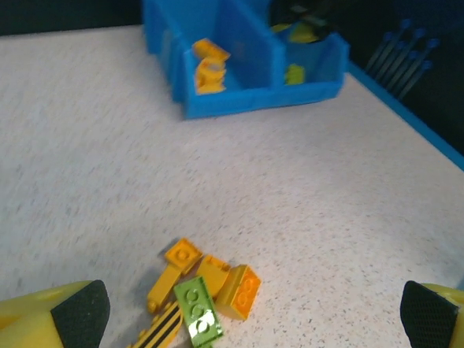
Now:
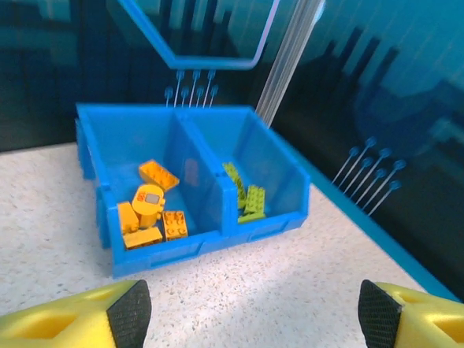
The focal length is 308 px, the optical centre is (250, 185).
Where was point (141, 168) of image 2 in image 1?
[196, 43]
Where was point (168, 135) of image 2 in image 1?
[217, 14]
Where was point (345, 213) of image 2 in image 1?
[376, 97]
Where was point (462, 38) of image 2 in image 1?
out of view
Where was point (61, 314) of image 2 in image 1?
on the gripper
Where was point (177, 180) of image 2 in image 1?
[228, 54]
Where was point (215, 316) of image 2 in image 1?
[267, 153]
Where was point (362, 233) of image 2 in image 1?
[392, 112]
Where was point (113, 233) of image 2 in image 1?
[188, 74]
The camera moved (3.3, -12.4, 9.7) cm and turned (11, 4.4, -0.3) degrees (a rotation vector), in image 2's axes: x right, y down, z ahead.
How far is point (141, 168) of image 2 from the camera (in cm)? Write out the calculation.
Match in image 1: (196, 43)
Lens distortion: small
Corrected for the turn = (196, 43) rotated by (-11, -4.4, 0.3) degrees = (176, 108)
Shift in y = 108 - 168 = -60 px
Pixels from centre = 108 - 185 = -77 px
Depth = (focal length * move down - pixels from centre * move ahead) / shift = (308 * (-12.4) - (-77) * 9.7) / (-60) = (-3819.2 - (-746.9)) / (-60) = -3072.3 / (-60) = 51.2 cm
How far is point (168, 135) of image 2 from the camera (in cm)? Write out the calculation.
Match in image 1: (217, 14)
Lens distortion: small
Corrected for the turn = (217, 14) rotated by (-11, -4.4, 0.3) degrees = (197, 83)
Shift in y = 83 - 135 = -52 px
Pixels from centre = 83 - 185 = -102 px
Depth = (focal length * move down - pixels from centre * move ahead) / shift = (308 * (-12.4) - (-102) * 9.7) / (-52) = (-3819.2 - (-989.4)) / (-52) = -2829.8 / (-52) = 54.4 cm
